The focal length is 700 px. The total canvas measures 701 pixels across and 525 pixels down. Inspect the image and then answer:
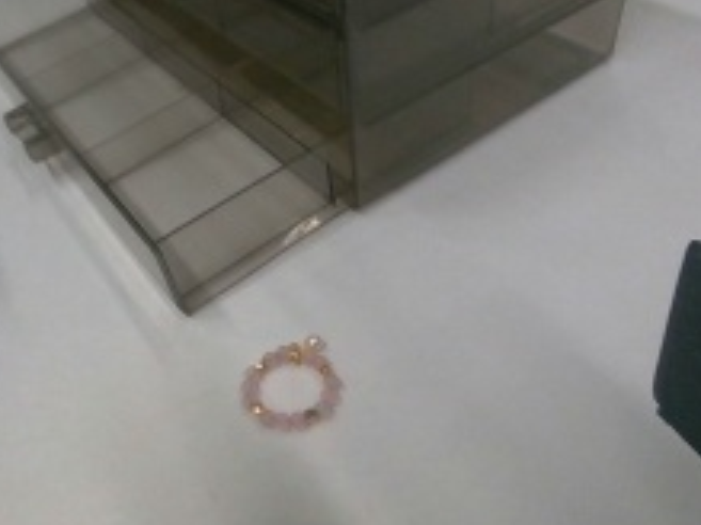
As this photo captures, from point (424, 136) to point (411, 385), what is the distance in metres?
0.089

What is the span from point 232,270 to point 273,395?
0.155 ft

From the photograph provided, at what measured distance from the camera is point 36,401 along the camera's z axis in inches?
7.87

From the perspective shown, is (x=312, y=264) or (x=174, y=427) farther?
(x=312, y=264)

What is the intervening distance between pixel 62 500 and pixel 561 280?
0.514 feet

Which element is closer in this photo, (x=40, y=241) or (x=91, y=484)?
(x=91, y=484)

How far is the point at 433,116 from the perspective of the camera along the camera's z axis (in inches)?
9.46

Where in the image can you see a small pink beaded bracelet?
(296, 388)

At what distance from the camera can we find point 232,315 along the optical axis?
219 mm

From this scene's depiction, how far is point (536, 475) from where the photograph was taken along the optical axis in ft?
0.595

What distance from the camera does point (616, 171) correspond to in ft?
0.825

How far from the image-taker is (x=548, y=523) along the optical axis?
0.174 m

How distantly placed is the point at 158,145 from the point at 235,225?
82 millimetres

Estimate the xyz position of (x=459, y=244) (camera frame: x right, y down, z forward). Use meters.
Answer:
(0.034, -0.006, 0.233)

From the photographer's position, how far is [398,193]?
0.251 m

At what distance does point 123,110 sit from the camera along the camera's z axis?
29.7 cm

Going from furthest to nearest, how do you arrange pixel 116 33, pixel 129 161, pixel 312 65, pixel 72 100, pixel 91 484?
1. pixel 116 33
2. pixel 72 100
3. pixel 129 161
4. pixel 312 65
5. pixel 91 484

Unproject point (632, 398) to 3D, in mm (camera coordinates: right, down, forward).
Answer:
(72, 35, 194)
